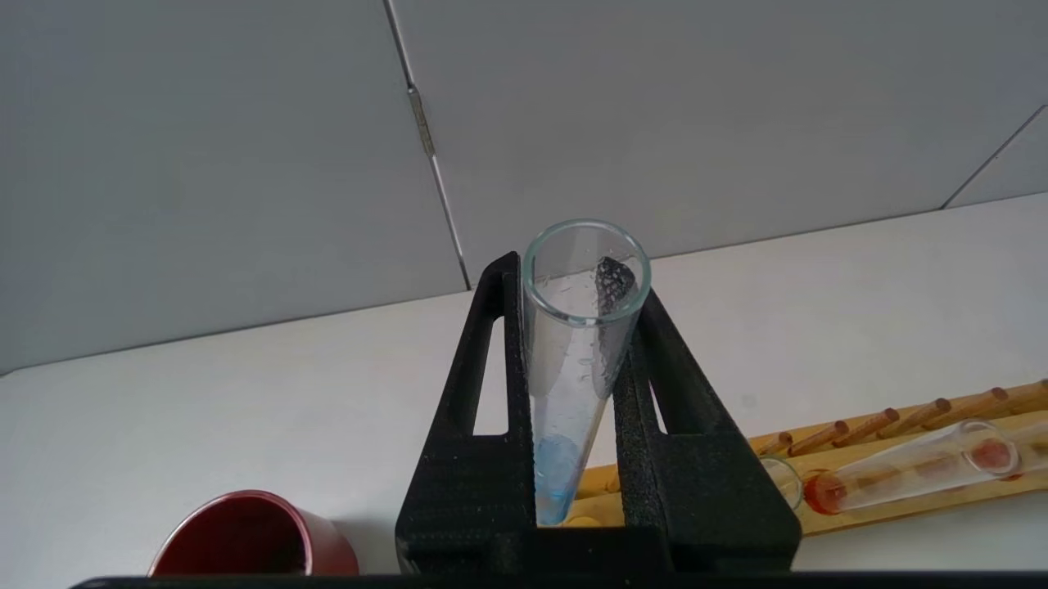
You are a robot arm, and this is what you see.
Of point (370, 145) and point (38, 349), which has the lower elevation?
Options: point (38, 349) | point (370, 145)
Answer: point (38, 349)
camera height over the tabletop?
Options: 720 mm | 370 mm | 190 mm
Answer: 370 mm
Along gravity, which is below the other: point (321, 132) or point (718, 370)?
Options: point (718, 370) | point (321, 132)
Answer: point (718, 370)
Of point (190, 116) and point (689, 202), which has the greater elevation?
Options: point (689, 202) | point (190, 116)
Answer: point (190, 116)
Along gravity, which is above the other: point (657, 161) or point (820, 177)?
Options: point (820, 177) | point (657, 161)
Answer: point (657, 161)
